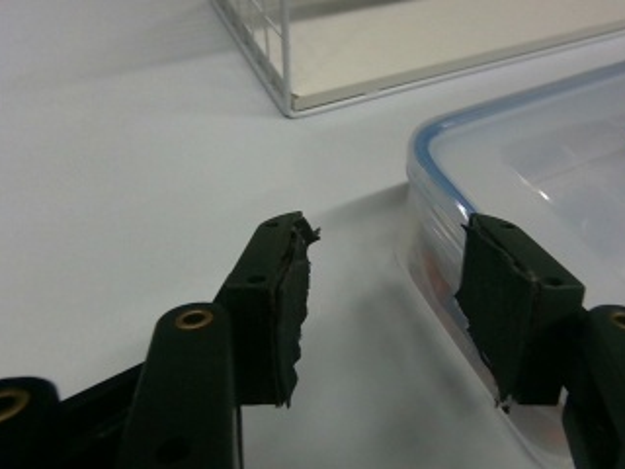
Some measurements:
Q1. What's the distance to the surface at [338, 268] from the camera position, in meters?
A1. I'd say 0.193 meters.

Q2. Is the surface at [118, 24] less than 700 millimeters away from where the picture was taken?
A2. yes

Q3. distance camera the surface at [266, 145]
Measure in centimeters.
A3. 24.0 centimeters.

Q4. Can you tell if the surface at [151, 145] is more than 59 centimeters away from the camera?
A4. no

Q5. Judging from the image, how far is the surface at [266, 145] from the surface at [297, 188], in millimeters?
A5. It's about 37 millimeters.

